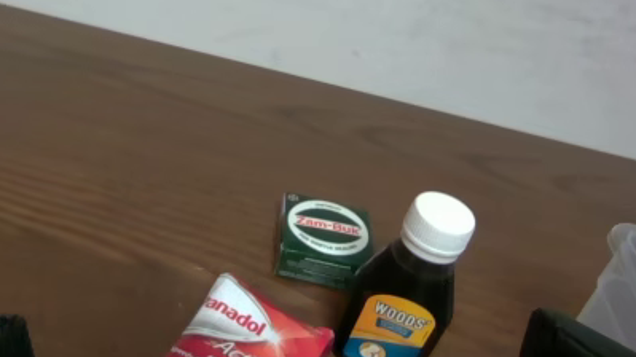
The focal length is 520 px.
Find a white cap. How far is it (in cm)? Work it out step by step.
Pixel: (437, 233)
Edge pixels: (422, 258), (452, 198)
Size in pixels = sqrt((452 - 422)**2 + (258 - 198)**2) = 67 px
Real size ~ 3.2 cm
Distance from the camera = focal length * real size / size in pixels = 520 * 3.2 / 67 = 24.8 cm
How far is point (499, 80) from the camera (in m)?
0.584
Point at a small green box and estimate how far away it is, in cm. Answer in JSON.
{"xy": [327, 244], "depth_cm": 33.5}
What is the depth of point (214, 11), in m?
0.597
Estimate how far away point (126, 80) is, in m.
0.531
